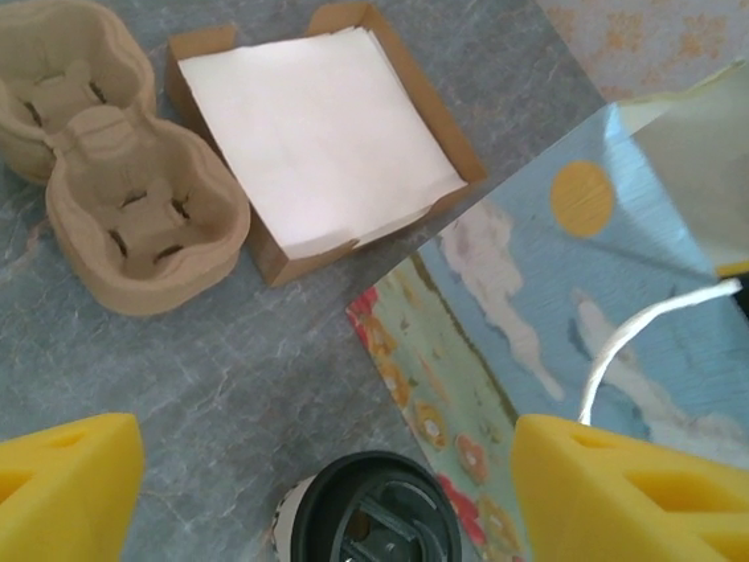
If the picture were rotated 90 degrees to the right, would the brown pulp cup carrier near (147, 210) sit above or below the black lid near (373, 508)? Answer: Above
From the camera's view, which side of the black lid near (373, 508) faces away from the brown pulp cup carrier near (147, 210), left or right, so a sideways reach there won't hit the brown pulp cup carrier near (147, 210)? Answer: Right
